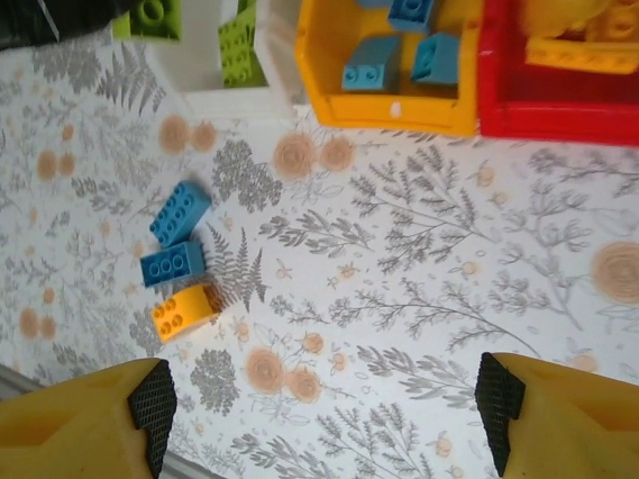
### How far forward along the gripper's pointing direction does the loose blue legos at x=179, y=213 sit relative to the gripper's fingertips?
1) 53.9 cm
2) 31.1 cm
2)

### how much to nudge the hand left or right for the loose blue legos at x=179, y=213
1) 13.4 cm to the right
2) 13.4 cm to the left
2)

